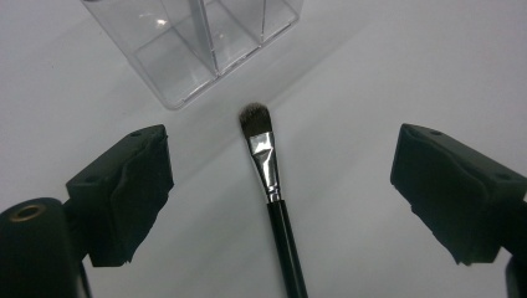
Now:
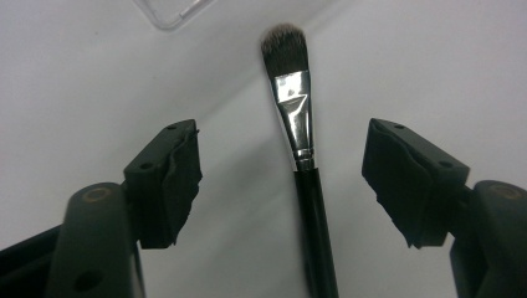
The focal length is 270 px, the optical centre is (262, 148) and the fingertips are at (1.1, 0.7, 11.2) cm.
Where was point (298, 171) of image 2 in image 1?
[270, 203]
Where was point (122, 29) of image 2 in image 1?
[142, 110]
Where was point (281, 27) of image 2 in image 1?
[252, 105]
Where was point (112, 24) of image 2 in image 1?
[135, 107]
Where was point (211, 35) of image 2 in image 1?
[205, 112]
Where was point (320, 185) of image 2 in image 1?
[287, 214]
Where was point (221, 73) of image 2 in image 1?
[211, 137]
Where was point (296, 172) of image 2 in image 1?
[268, 204]
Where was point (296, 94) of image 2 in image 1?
[265, 148]
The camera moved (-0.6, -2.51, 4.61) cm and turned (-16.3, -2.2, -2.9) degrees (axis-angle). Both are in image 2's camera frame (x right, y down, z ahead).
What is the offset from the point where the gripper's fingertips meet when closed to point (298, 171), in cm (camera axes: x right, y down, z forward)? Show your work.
Same point in image 1: (270, 203)
Lens distortion: small
With the camera's turn undone = (270, 203) rotated by (16.3, 2.2, 2.9) degrees = (279, 126)
Disparity in y = 126 - 171 = -45 px
Pixels from centre = 126 - 148 = -22 px
Depth = (focal length * move down - pixels from centre * move ahead) / disparity = (270 * (-2.51) - (-22) * 4.61) / (-45) = (-677.7 - (-101.42)) / (-45) = -576.28 / (-45) = 12.8 cm
Right of the camera = (x - centre x) * depth / focal length = (298 - 262) * 12.8 / 270 = 1.7 cm
Down from the camera = (y - centre y) * depth / focal length = (171 - 148) * 12.8 / 270 = 1.1 cm
Offset = (right, down, depth) - fingertips = (1.7, 1.1, 12.8) - (1.1, 0.7, 11.2) = (0.6, 0.4, 1.6) cm
Between the fingers? maybe
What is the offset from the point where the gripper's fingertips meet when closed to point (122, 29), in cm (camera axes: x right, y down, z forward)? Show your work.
Same point in image 1: (142, 110)
Lens distortion: small
With the camera's turn undone = (142, 110) rotated by (16.3, 2.2, 2.9) degrees = (148, 21)
Disparity in x = 148 - 122 = 26 px
Pixels from centre = 148 - 262 = -114 px
Depth = (focal length * move right - pixels from centre * move ahead) / disparity = (270 * (-0.6) - (-114) * 4.61) / 26 = (-162 - (-525.54)) / 26 = 363.54 / 26 = 14.0 cm
Right of the camera = (x - centre x) * depth / focal length = (122 - 262) * 14.0 / 270 = -7.3 cm
Down from the camera = (y - centre y) * depth / focal length = (29 - 148) * 14.0 / 270 = -6.2 cm
Offset = (right, down, depth) - fingertips = (-7.3, -6.2, 14.0) - (1.1, 0.7, 11.2) = (-8.4, -6.9, 2.8) cm
Between the fingers? no
